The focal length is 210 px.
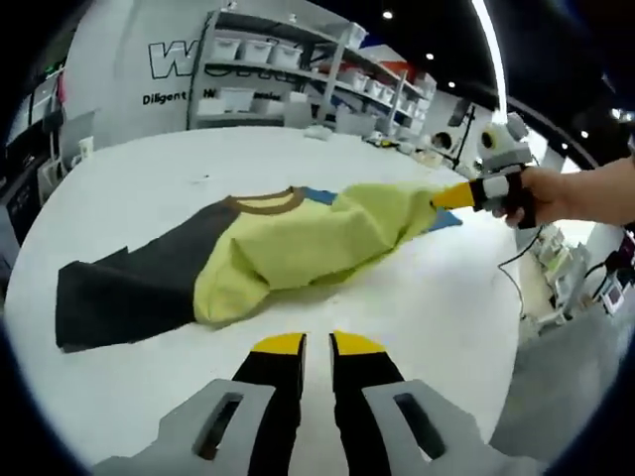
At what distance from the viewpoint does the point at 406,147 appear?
122.5 centimetres

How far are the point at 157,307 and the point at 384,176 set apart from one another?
66.1 centimetres

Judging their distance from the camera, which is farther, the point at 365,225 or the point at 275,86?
the point at 275,86

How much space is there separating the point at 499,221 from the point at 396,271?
0.831m

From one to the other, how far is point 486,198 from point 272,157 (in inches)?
19.93

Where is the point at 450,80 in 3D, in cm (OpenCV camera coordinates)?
(337.2, -407.8, 355.0)

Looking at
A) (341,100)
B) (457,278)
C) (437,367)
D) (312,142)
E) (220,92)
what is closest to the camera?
(437,367)

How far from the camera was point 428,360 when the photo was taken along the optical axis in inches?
6.46

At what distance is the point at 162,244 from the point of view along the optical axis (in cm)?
19.8

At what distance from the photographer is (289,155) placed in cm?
58.2

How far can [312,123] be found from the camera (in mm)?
2110

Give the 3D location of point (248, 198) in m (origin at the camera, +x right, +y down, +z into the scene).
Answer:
(-0.118, -0.062, 0.324)

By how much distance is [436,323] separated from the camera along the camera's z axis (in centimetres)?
20.5

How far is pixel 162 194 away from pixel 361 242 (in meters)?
0.331

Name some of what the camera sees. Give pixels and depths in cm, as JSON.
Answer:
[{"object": "bench", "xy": [436, 298], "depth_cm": 23.9}, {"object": "shirt", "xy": [298, 243], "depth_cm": 18.7}]

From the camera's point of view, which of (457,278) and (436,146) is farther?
(436,146)

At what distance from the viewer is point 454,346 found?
0.180m

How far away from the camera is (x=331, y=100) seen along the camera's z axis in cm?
280.9
